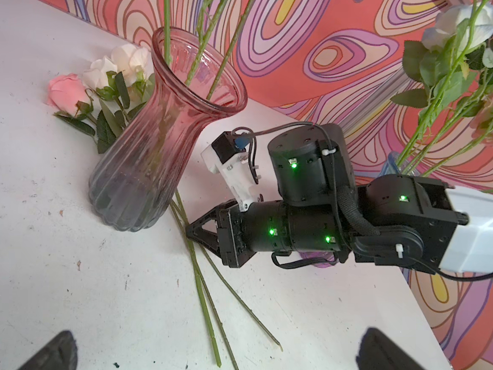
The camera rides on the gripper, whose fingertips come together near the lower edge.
The horizontal offset in the image from the tool tip to the pink rose @ (66, 91) is 19.9 cm to the left.
Measured along the approach axis, the fingertips are short of the pink rose @ (66, 91) by 34.5 cm.
The forward offset of the purple vase @ (137, 172) from the gripper's fingertips along the gripper's axis is 21.5 cm.
Horizontally, the purple vase @ (137, 172) is offset from the gripper to the left.
In the camera picture, the vertical way to aim at the pink rose @ (66, 91) is up.
